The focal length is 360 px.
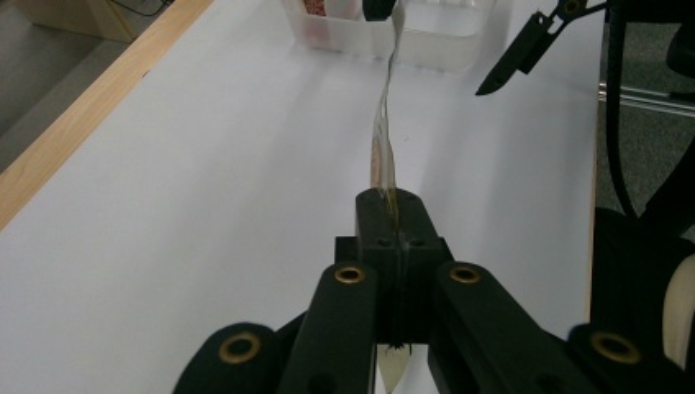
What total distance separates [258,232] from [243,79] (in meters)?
0.199

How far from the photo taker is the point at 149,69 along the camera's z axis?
0.436m

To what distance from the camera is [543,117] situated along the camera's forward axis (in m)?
0.346

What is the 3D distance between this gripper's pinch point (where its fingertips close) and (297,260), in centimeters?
19.3

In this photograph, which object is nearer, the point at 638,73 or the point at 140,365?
the point at 140,365

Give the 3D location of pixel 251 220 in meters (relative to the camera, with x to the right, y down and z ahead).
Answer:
(-0.086, 0.021, 0.317)

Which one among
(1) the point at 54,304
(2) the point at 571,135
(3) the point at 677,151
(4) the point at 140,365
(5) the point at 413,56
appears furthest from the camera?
(3) the point at 677,151

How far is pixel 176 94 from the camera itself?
40.9 centimetres

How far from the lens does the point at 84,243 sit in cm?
32.0

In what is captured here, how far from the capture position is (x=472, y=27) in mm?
421

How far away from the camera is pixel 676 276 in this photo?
1.044ft

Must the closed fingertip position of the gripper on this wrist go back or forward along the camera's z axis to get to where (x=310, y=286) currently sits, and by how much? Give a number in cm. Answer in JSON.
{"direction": "forward", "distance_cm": 16.8}

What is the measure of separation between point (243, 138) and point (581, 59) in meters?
0.369

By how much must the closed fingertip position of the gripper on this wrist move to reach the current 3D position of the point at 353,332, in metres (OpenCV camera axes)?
(-0.009, 0.015, -0.055)

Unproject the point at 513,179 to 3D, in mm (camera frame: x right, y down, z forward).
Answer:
(147, -15, 314)

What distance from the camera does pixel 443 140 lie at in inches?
13.47

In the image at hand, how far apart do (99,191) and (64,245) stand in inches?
2.28

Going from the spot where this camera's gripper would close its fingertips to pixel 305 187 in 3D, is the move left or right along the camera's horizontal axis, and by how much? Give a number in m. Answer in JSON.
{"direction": "left", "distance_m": 0.048}

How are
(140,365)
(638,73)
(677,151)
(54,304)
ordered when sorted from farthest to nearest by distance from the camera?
(638,73)
(677,151)
(54,304)
(140,365)

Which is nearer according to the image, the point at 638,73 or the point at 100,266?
the point at 100,266

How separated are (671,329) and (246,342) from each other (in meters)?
0.376

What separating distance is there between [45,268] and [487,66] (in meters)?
0.474

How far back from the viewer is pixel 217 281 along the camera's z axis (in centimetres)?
29.1

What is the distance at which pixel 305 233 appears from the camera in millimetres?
305

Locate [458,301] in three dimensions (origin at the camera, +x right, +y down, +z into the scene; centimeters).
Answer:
(2.0, 1.9, 6.6)

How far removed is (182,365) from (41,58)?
1867 millimetres

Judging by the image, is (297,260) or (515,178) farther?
(515,178)
